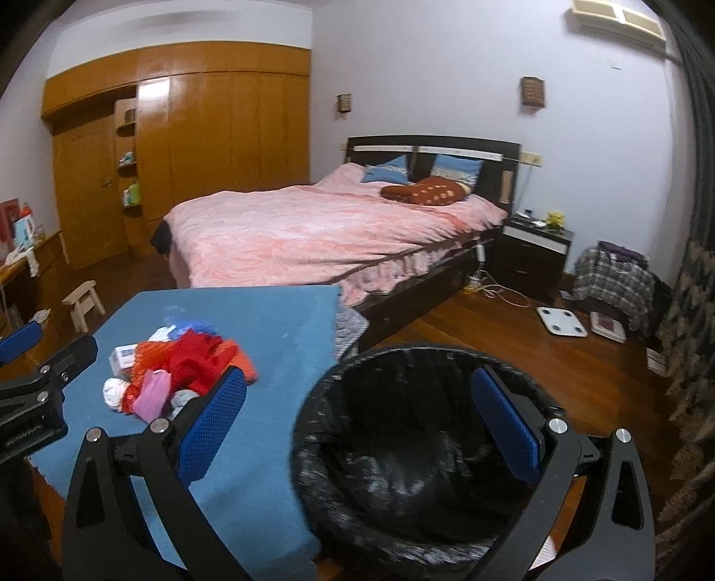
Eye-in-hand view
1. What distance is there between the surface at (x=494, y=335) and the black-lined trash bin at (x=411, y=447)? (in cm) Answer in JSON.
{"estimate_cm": 104}
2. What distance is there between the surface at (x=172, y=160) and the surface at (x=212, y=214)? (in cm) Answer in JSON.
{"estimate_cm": 189}
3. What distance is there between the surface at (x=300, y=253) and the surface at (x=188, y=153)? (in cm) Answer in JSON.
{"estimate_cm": 265}
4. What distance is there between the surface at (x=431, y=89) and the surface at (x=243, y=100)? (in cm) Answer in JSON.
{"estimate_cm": 216}
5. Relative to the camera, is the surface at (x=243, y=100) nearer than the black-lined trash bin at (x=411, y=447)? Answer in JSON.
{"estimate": false}
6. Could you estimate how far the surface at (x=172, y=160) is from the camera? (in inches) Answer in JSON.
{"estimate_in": 88}
